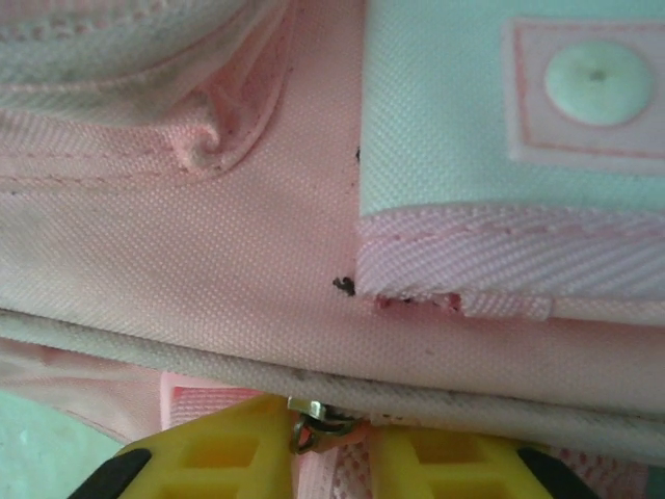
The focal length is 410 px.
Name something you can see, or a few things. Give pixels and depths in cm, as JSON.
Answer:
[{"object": "metal zipper slider", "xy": [315, 421], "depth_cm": 7.4}]

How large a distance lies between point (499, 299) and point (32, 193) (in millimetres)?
84

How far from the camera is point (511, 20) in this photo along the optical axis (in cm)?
6.6

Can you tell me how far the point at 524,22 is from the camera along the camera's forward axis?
66 mm

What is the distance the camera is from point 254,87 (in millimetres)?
75

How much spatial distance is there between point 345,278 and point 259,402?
0.031 m

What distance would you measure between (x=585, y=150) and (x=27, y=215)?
9.6 cm

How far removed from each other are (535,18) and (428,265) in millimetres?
44

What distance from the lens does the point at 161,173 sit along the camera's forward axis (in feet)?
0.244

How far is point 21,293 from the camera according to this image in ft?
0.240

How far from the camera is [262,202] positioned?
7.5cm

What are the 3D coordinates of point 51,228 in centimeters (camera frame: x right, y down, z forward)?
(-5.2, -0.5, 7.4)

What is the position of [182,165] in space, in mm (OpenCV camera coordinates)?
(-27, -16, 74)

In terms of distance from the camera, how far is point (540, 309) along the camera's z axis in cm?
6.0

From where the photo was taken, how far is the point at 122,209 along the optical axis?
2.96 inches
